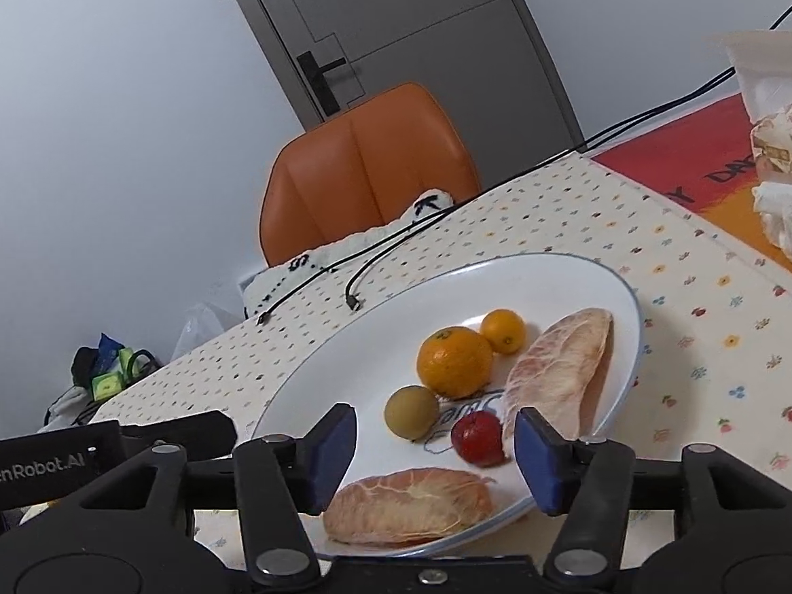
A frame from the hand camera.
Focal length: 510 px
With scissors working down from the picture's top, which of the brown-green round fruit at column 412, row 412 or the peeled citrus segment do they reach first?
the brown-green round fruit
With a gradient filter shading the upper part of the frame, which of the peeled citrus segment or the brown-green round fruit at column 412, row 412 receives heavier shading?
the brown-green round fruit
